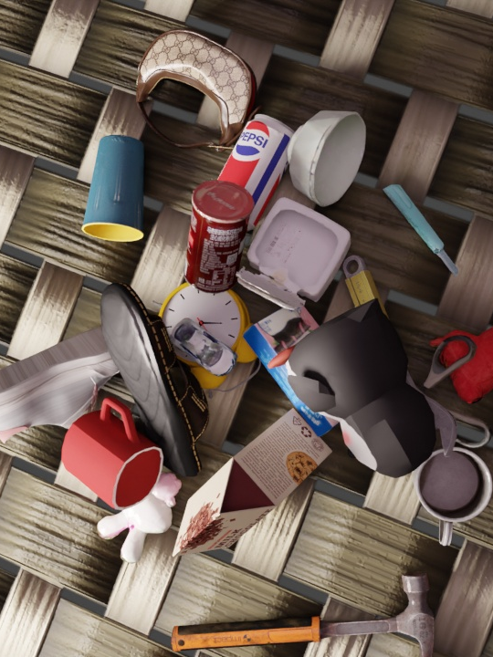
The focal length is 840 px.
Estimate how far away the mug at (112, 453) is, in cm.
101.1
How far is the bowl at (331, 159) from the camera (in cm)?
102.1
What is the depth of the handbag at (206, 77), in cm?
108.0
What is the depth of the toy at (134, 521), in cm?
104.6
